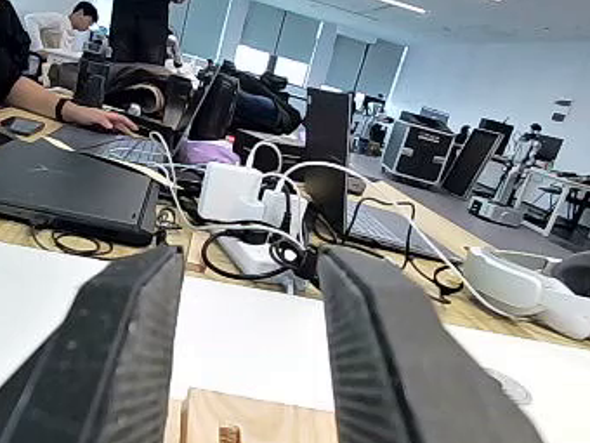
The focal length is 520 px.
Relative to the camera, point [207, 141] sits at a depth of 115.2 centimeters.
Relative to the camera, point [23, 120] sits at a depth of 108.3 centimeters.
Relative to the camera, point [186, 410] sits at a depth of 30.6 centimeters.
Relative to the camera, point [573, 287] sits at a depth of 88.2 centimeters.
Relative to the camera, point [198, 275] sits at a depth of 58.4 centimeters.
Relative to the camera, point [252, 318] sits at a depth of 49.5 centimeters.
